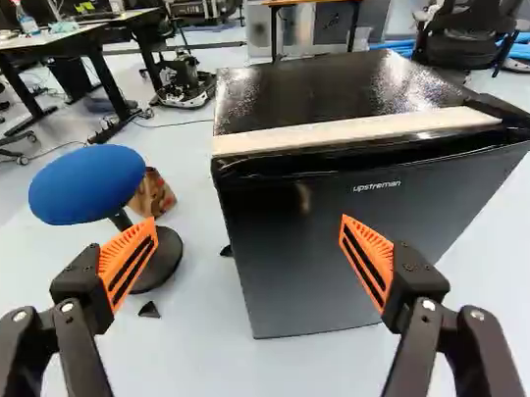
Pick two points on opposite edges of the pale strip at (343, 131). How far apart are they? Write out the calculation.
True size ≈ 40.8 cm
Edge pixels: (213, 147), (486, 114)
Size in the image = √((486 - 213)² + (147 - 114)²) = 275 px
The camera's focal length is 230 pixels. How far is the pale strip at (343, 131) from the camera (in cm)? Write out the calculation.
Distance = focal length · true size / size in the image = 230 · 40.8 / 275 = 34.1 cm
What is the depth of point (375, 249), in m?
0.136
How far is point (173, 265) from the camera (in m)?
0.963
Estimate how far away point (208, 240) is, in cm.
114.5
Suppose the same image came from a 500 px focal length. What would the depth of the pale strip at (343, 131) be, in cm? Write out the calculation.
Distance = focal length · true size / size in the image = 500 · 40.8 / 275 = 74.2 cm
